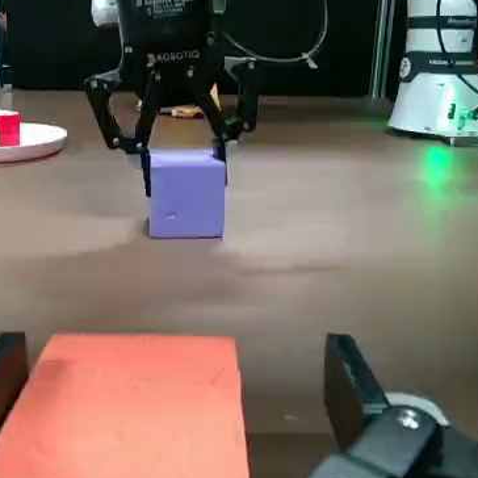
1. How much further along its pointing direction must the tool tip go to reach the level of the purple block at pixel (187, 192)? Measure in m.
0.249
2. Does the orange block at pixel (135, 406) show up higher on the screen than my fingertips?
no
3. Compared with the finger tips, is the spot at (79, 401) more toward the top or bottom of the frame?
bottom
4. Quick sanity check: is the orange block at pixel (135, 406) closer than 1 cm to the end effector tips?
no
